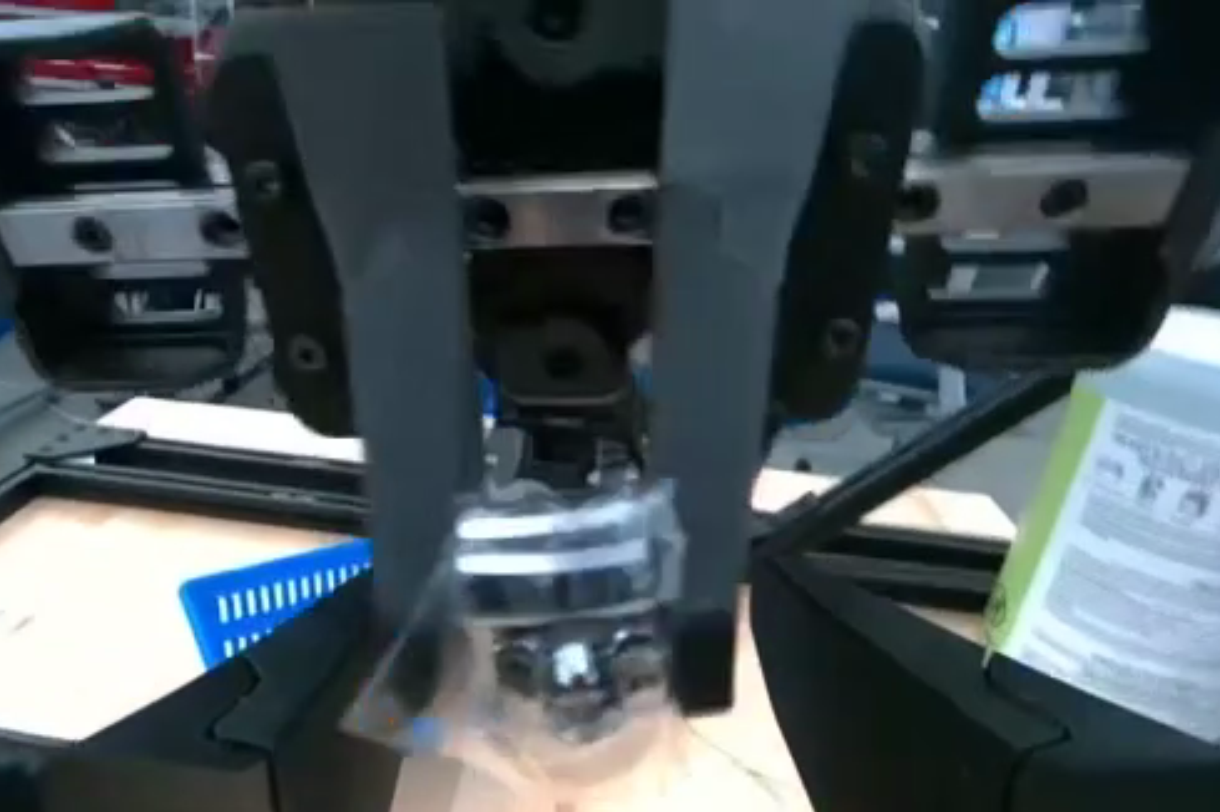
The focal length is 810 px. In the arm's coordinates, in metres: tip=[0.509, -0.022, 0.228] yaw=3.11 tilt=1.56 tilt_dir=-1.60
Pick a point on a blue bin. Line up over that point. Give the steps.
Blue bin: at (240, 601)
Going straight down, the gripper lands at: (594, 596)
Offset right in the picture ~ -0.136 m
Offset up in the picture ~ 0.257 m
Picture right, in the arm's axes = (cos(yaw), sin(yaw)) = (cos(3.11), sin(3.11)) = (-1.000, 0.032)
Picture up, in the arm's axes = (-sin(yaw), cos(yaw)) = (-0.032, -1.000)
Move = offset right * picture right + offset up * picture up = -0.136 * (-1.000, 0.032) + 0.257 * (-0.032, -1.000) = (0.128, -0.261) m
New position = tip + move = (0.509, -0.022) + (0.128, -0.261) = (0.637, -0.283) m
Length of the move = sqrt(0.128**2 + (-0.261)**2) = 0.291 m
Already lined up (within 0.02 m)? 0.291 >= 0.02, so no
